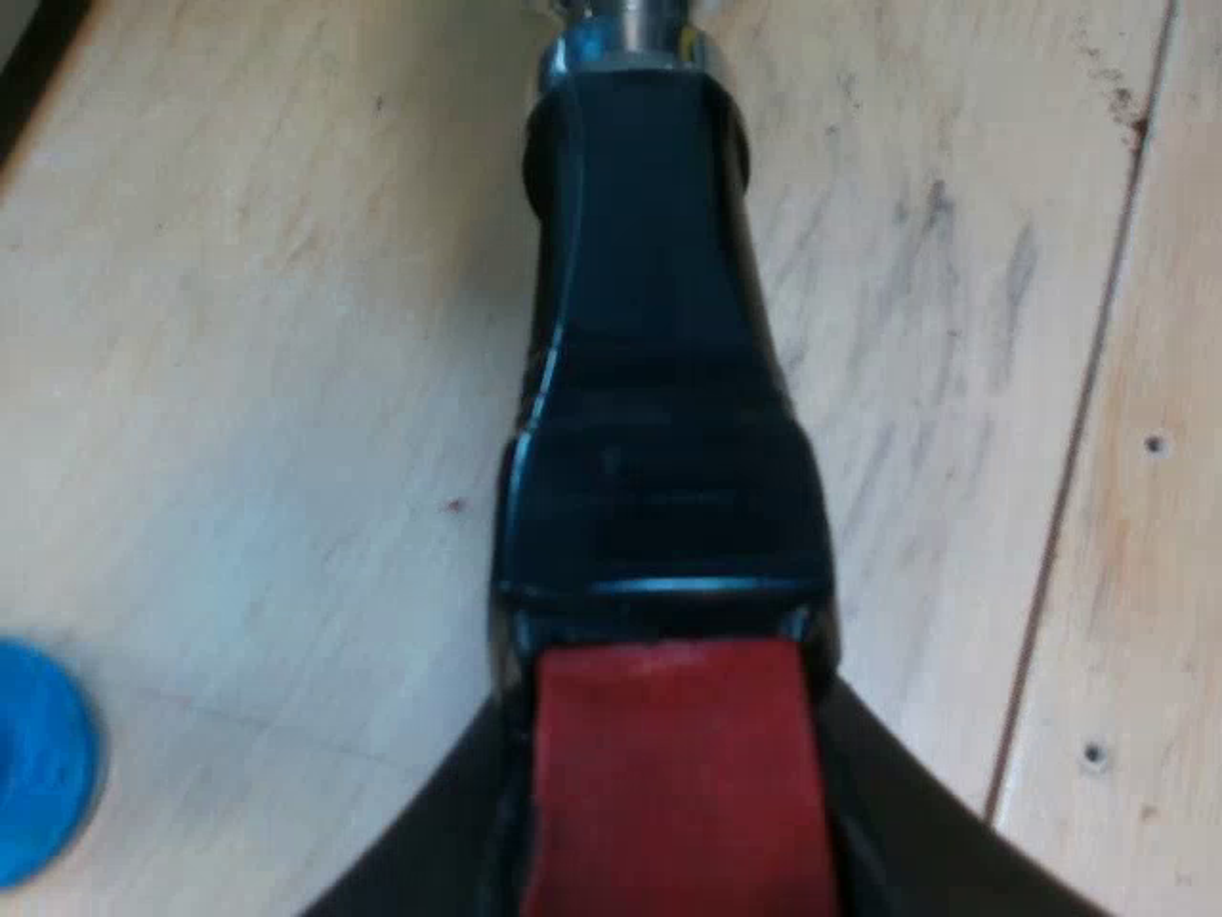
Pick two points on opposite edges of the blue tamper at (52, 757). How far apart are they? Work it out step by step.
True size ~ 3.8 cm
Edges: (52, 658), (52, 862)
Size in pixels = 862 - 658 = 204 px
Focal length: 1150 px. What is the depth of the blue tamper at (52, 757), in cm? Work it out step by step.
Depth = focal length * true size / size in pixels = 1150 * 3.8 / 204 = 21.4 cm
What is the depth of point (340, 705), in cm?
23.4
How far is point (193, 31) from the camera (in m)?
0.285
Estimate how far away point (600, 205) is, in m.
0.113
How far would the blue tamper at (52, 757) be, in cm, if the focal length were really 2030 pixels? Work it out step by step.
Depth = focal length * true size / size in pixels = 2030 * 3.8 / 204 = 37.8 cm
